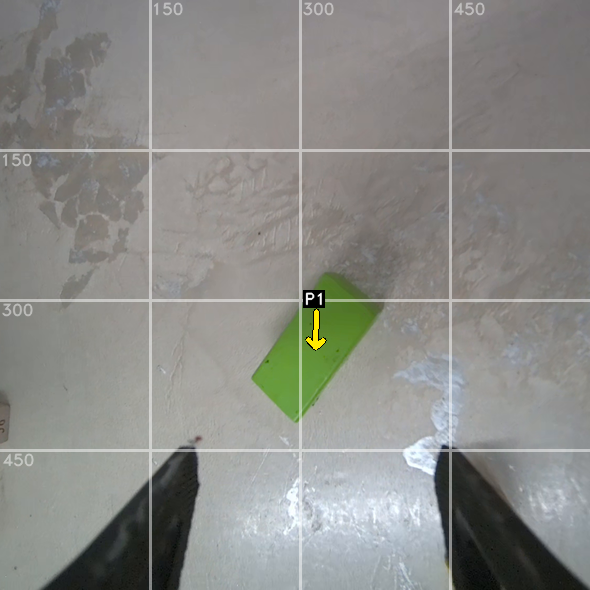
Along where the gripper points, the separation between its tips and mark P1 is 7 centimetres.
